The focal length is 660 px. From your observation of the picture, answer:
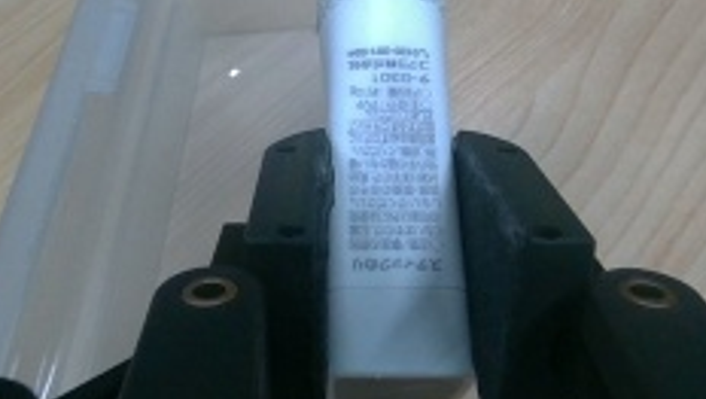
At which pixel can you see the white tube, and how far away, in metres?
(394, 153), 0.099 metres

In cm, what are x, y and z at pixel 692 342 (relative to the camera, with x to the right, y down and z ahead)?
(3.3, 1.4, 6.7)

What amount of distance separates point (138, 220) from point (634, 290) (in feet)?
0.441

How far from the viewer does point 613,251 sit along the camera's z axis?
0.538 feet

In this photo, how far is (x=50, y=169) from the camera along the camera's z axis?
0.092 meters

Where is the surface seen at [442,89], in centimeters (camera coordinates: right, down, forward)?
(1.4, -1.8, 10.7)

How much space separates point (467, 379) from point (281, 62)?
0.458ft

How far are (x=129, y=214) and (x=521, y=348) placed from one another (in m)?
0.124

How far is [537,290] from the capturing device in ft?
0.252

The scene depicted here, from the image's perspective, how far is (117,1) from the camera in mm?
107

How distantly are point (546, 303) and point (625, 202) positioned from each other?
0.104 meters

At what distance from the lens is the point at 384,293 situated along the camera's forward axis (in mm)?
91

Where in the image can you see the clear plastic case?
[126, 89]

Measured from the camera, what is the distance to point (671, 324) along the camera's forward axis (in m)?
0.070

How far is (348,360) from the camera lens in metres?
0.089

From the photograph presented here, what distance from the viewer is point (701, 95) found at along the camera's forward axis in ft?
0.596

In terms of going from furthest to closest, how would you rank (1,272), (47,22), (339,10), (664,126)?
(47,22), (664,126), (339,10), (1,272)

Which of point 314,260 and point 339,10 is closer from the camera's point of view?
point 314,260

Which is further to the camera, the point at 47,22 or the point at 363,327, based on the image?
the point at 47,22
